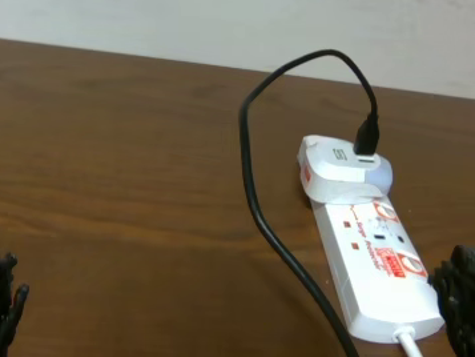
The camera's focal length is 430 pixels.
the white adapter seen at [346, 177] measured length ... 7 cm
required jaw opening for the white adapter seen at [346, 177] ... 5 cm
